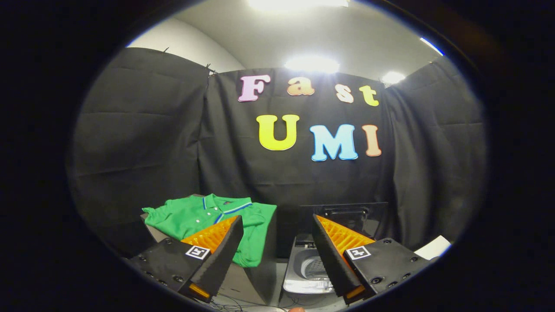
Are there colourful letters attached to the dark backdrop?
Yes, colourful letters are attached to the dark backdrop.

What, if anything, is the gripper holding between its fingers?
Nothing.

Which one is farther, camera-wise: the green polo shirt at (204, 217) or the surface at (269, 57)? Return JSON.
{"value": "surface at (269, 57)"}

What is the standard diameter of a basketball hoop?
A standard basketball hoop has an inside diameter of 18 inches, or about 46 centimetres.

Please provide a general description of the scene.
A wide-angle view shows a two-fingered gripper with orange pads in front of an area enclosed by black curtains. Colourful letters on the back curtain spell "Fast UMI". A green collared shirt lies to the left, and a pale appliance stands low in the centre.

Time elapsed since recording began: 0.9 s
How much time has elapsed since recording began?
The time elapsed since recording began is 0.9 s.

